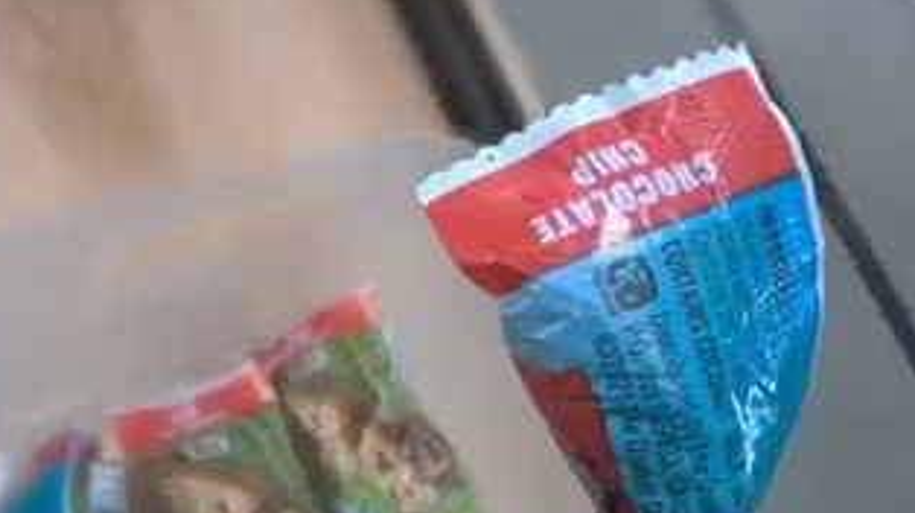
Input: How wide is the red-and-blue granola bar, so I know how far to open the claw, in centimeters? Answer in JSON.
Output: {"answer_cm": 3.0}
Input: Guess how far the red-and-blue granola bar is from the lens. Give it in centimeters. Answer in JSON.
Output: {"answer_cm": 8.1}
